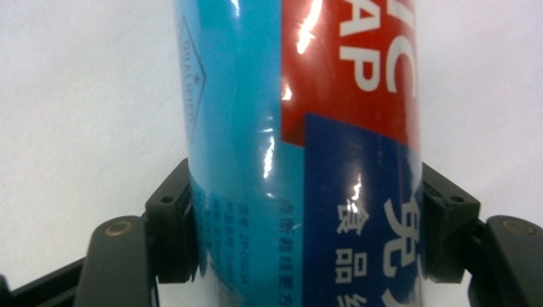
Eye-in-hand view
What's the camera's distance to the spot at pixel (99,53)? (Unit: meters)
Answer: It's 0.098 meters away.
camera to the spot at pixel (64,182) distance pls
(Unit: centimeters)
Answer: The depth is 10.0 centimeters.
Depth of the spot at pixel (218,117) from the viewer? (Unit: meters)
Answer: I'd estimate 0.059 meters.
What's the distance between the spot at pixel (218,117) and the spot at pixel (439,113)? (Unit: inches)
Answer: The distance is about 3.7 inches.
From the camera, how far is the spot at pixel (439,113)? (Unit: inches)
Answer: Roughly 4.4 inches.
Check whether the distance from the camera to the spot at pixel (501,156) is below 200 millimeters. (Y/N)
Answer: Y
